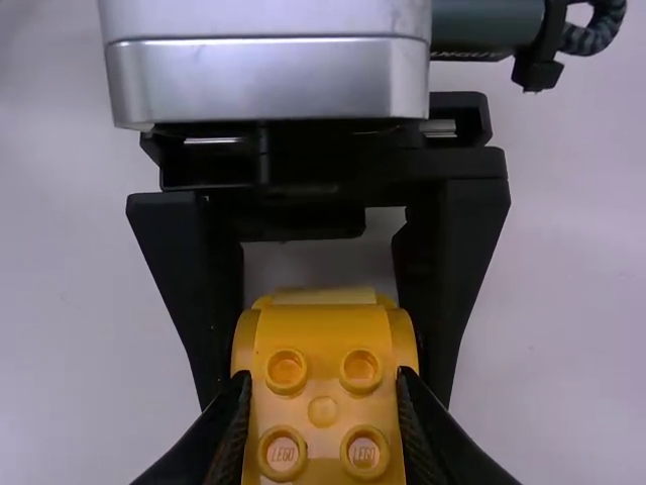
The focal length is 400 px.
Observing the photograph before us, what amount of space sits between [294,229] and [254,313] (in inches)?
1.74

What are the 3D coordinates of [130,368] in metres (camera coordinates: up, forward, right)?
(-0.045, 0.145, -0.071)

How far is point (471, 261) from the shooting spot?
0.11 m

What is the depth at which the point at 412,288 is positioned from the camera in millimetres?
136

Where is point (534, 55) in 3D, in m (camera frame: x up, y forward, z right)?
(0.037, 0.075, 0.040)

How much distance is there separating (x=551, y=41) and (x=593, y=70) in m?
0.22

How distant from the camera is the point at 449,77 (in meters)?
0.24

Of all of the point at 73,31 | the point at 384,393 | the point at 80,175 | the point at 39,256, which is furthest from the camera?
the point at 73,31

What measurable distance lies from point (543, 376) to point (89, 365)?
16.6 cm

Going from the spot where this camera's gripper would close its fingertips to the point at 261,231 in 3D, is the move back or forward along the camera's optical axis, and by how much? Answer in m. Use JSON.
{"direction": "forward", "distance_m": 0.043}

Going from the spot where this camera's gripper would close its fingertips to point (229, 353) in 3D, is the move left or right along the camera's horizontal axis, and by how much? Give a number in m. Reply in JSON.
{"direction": "left", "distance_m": 0.027}

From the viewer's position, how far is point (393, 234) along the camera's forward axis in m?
0.18

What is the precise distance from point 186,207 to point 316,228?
5.7 cm

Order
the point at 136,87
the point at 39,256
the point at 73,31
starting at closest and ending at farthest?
the point at 136,87 < the point at 39,256 < the point at 73,31

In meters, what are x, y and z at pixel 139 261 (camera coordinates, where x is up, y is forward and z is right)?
(-0.006, 0.171, -0.080)

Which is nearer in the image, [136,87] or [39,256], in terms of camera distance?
[136,87]

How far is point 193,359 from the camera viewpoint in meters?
0.11

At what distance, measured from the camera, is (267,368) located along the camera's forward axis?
9.0 cm

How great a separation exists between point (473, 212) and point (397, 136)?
28 mm

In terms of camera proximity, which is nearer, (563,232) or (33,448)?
(33,448)

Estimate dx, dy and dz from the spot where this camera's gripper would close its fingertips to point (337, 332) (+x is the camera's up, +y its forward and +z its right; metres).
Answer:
(0.014, 0.001, 0.003)

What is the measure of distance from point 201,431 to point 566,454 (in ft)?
0.40

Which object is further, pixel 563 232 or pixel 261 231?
pixel 563 232

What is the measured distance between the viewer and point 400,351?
0.319 feet

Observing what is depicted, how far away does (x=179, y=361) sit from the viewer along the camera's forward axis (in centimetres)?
14.6

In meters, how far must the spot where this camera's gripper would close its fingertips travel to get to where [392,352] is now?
0.02

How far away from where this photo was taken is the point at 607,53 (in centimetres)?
25.3
